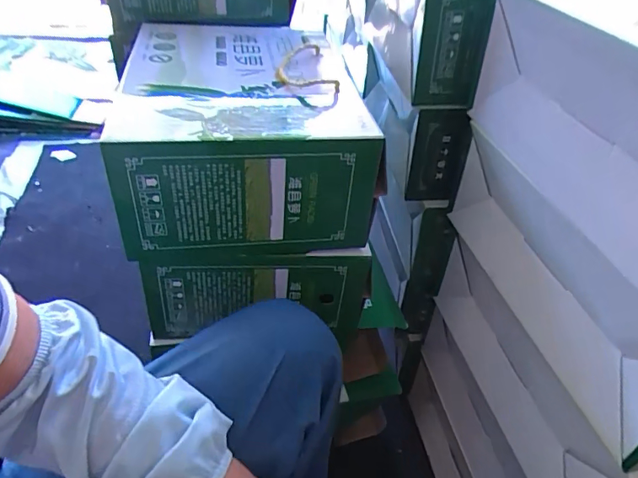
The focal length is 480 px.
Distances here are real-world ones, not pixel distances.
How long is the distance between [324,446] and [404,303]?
38.8 centimetres

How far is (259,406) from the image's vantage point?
1.293ft

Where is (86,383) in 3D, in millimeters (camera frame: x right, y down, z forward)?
(-159, 99, 327)

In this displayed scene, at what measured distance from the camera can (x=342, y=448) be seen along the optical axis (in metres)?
0.82

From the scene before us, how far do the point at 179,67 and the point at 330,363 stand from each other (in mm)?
380

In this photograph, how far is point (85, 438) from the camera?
0.32m

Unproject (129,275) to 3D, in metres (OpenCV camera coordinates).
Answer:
(-0.455, 0.088, 1.146)

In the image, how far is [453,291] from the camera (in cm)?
65.4

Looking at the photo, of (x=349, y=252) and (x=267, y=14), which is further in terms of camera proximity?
(x=267, y=14)

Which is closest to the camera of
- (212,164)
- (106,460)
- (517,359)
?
(106,460)

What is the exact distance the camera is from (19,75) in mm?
1512

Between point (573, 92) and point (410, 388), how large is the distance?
619 mm

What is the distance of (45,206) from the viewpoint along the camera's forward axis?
121.5 centimetres

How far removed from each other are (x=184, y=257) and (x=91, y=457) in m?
0.22

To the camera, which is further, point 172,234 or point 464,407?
point 464,407

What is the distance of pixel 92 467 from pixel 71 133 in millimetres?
1352

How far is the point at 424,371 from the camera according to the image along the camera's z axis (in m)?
0.84

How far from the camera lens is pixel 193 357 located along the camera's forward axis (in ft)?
1.32

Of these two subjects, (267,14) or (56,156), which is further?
(56,156)

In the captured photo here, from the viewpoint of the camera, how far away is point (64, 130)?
4.732ft

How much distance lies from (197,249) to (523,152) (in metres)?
0.35

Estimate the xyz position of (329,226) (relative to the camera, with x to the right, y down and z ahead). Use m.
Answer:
(0.012, -0.013, 0.518)

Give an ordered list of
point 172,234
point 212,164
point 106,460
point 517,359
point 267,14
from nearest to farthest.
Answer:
point 106,460 < point 212,164 < point 172,234 < point 517,359 < point 267,14
